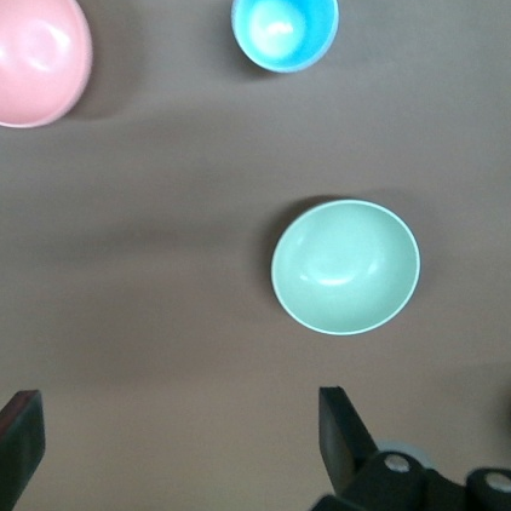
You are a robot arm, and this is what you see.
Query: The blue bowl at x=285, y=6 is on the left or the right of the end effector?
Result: Right
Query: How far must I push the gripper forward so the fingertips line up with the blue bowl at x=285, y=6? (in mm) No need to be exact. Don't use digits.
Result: Two hundred seventy-five millimetres
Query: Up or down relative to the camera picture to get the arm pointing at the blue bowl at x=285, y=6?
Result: Up
